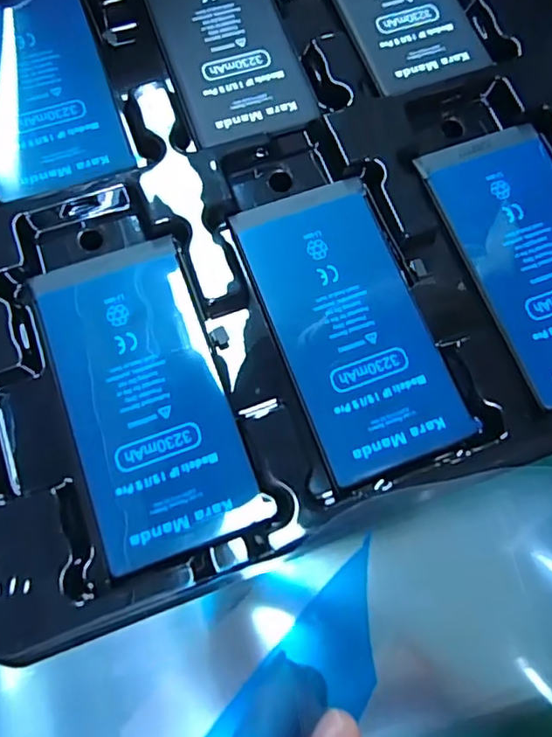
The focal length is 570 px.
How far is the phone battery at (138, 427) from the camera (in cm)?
16.0
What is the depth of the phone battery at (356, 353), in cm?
16.8
